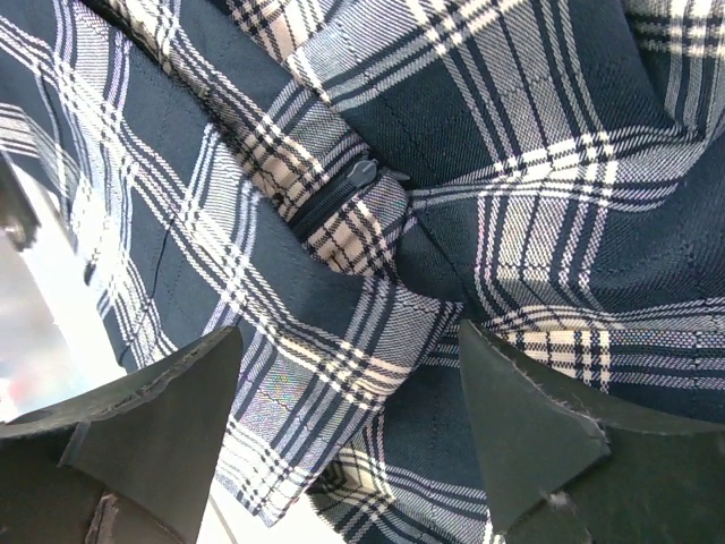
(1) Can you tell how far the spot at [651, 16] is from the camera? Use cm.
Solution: 11 centimetres
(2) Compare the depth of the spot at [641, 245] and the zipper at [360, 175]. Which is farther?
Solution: the zipper at [360, 175]
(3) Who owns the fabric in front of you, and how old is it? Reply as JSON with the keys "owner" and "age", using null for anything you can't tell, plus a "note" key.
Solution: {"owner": null, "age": null, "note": "The photo doesn't show who owns the fabric or how old it is."}
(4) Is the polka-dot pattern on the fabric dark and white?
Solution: It's plaid, not polka-dot.
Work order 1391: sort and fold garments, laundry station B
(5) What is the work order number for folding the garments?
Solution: Work order 1391.
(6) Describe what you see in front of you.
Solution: Crumpled dark navy and white plaid fabric fills most of the view, with a short zipper showing among its folds. My two dark gripper fingers reach in from the bottom corners, on either side of a fold. A pale, blurry surface shows along the left side.
